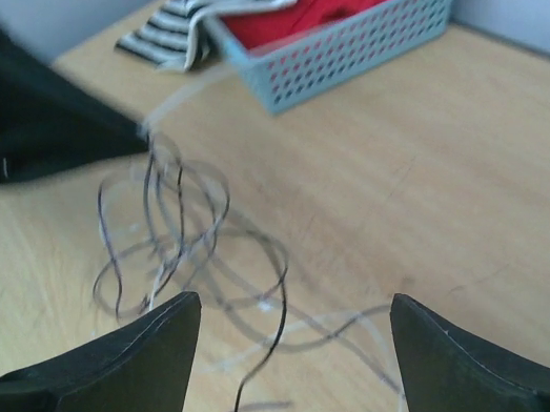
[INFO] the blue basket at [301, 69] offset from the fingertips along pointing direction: 38 centimetres
